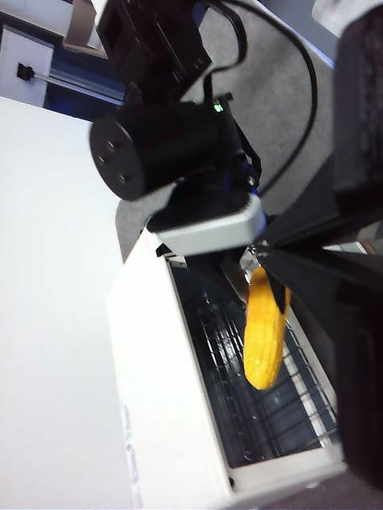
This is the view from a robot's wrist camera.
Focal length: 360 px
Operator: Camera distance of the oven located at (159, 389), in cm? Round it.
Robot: 42
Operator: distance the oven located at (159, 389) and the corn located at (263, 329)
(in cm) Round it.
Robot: 20
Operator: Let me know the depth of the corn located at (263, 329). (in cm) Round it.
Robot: 27
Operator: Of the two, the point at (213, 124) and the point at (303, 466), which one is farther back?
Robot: point at (303, 466)
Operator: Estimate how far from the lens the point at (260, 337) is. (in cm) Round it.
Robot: 28
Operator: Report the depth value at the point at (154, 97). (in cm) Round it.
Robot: 26
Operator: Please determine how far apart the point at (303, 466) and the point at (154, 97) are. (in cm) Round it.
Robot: 35
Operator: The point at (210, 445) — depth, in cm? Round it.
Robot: 33
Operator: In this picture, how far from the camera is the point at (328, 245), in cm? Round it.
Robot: 11
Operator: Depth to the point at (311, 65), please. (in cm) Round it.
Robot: 57
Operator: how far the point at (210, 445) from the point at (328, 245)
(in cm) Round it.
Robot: 28
